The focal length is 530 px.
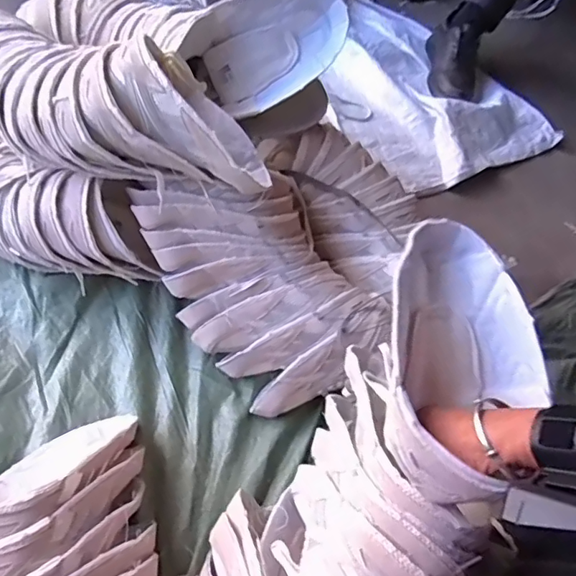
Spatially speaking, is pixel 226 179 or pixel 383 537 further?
pixel 226 179

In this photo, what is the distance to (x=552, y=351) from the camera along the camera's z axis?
3.019 feet

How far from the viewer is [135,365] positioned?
74.2 centimetres

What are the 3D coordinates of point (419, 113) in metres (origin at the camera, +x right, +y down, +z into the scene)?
(0.279, -0.376, 1.214)

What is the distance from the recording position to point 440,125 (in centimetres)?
117.2

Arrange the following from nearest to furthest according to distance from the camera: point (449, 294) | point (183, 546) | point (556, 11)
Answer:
point (449, 294) → point (183, 546) → point (556, 11)

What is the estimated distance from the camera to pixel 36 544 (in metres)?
0.481

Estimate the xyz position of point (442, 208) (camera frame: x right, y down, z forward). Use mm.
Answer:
(300, -154, 1097)

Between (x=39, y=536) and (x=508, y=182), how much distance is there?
1059 millimetres

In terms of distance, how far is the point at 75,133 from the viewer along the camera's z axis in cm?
61.0

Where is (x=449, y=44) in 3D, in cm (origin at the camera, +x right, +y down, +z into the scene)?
(36.0, -55.0, 128.7)

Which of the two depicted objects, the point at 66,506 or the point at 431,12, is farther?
the point at 431,12

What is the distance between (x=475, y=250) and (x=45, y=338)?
0.581 meters

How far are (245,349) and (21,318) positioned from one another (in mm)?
340

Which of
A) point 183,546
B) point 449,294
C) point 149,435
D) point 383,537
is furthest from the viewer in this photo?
point 149,435

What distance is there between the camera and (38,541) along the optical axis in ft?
1.583

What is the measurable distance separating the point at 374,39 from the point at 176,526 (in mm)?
1173

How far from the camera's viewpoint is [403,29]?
4.626 feet

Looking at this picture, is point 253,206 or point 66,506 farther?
point 253,206

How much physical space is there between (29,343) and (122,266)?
178mm

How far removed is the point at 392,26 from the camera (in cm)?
139.9

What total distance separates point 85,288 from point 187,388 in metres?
0.221

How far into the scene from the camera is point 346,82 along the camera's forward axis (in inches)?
49.05
